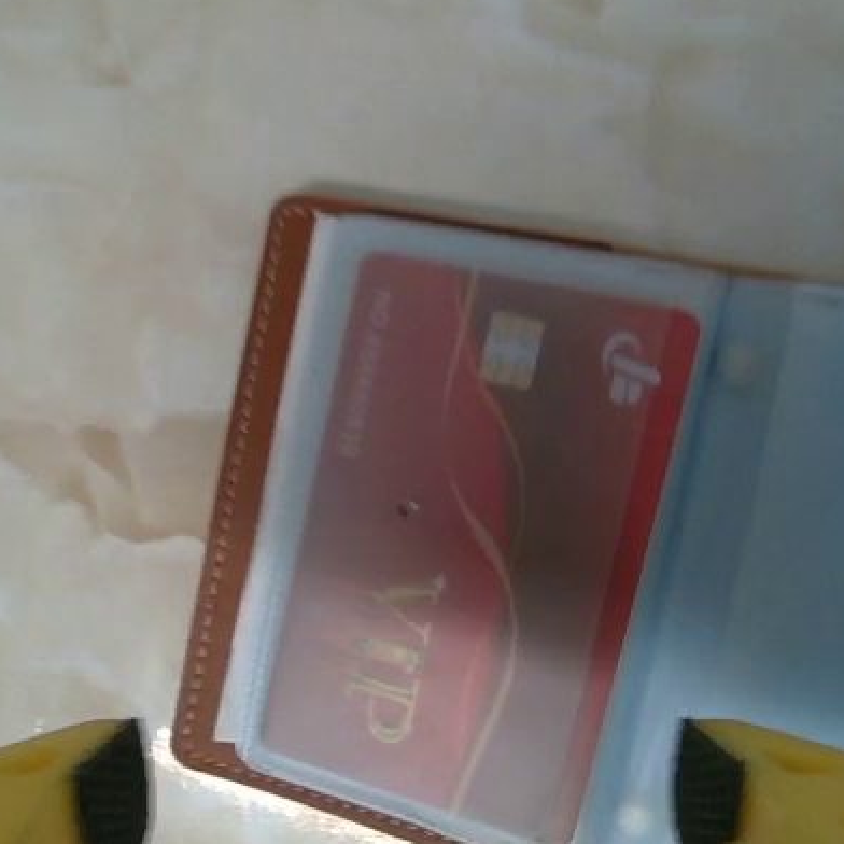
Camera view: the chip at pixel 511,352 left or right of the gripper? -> right
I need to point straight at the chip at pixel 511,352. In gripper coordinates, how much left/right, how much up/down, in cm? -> right: 1.6cm and up: 2.8cm
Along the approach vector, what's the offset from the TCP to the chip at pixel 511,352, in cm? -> 5.6cm
